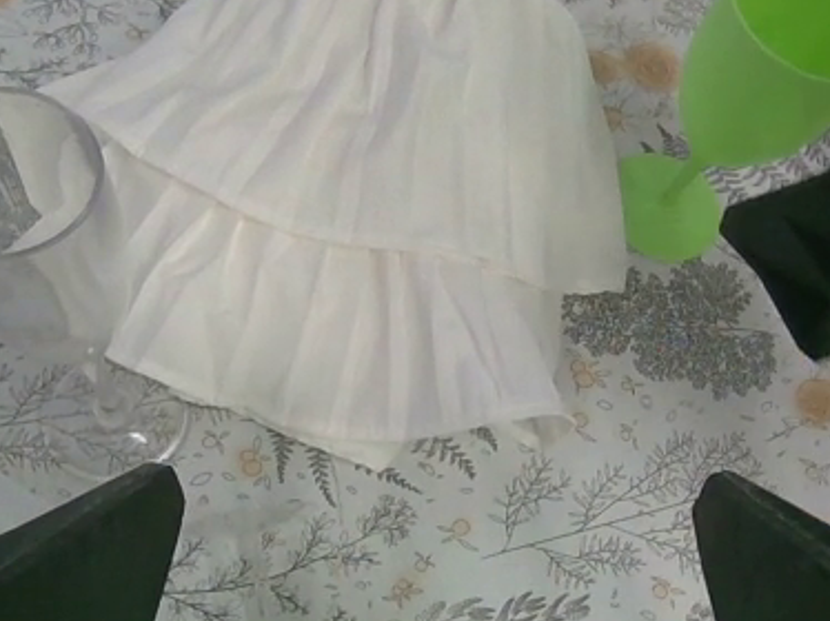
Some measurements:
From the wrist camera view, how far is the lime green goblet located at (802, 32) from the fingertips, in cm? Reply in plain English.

I'd put it at 36.8 centimeters.

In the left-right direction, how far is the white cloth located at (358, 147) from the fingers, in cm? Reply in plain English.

Roughly 4.1 centimeters left.

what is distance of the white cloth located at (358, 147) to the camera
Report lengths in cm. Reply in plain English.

It's about 43.5 centimeters away.

